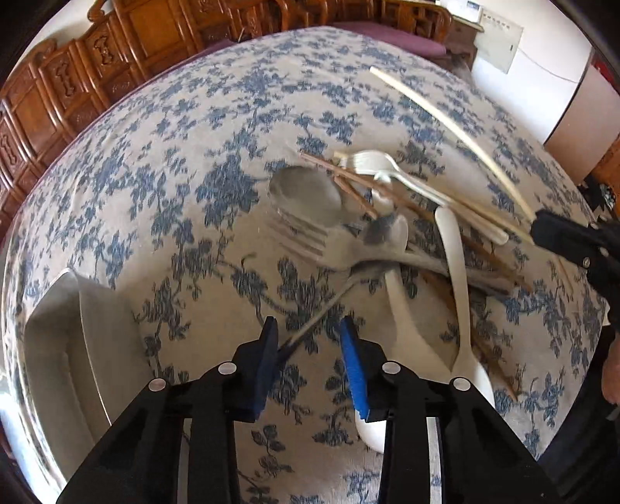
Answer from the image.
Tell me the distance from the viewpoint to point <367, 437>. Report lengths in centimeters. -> 9.8 cm
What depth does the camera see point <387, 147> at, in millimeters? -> 181 mm
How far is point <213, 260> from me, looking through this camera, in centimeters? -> 14.9 cm
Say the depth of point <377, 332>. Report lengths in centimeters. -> 12.7 cm
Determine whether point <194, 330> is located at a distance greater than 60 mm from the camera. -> yes
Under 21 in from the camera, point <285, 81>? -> yes
